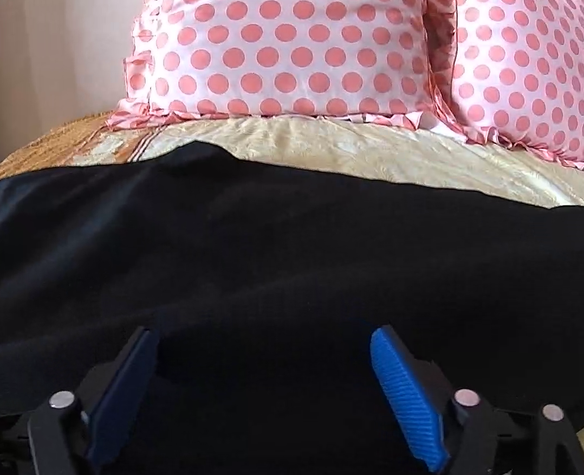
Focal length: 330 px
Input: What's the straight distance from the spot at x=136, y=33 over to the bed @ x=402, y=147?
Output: 17.2 inches
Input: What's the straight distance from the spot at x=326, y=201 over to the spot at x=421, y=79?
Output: 13.3 inches
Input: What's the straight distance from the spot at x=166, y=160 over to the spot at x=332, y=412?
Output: 8.0 inches
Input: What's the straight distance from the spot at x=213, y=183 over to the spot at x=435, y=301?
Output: 6.2 inches
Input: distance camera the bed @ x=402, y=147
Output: 13.8 inches
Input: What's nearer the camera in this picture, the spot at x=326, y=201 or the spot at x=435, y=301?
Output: the spot at x=435, y=301
